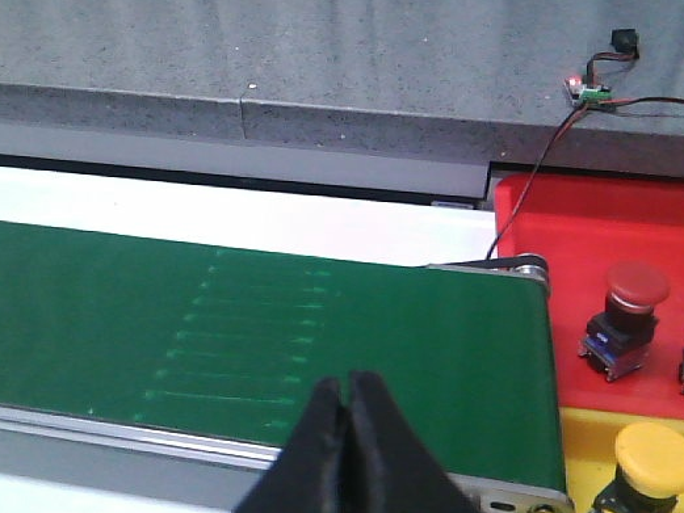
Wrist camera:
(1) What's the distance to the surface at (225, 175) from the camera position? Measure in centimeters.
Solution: I'd say 63.2 centimeters.
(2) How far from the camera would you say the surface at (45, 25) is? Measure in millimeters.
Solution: Somewhere near 691 millimeters.
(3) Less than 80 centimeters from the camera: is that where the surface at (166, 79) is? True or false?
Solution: True.
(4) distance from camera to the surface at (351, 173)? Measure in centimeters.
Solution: The camera is 60.4 centimeters from the surface at (351, 173).
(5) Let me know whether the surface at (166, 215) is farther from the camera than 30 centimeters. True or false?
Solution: True.
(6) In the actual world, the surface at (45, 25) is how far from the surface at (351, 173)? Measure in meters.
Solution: The distance is about 0.376 meters.
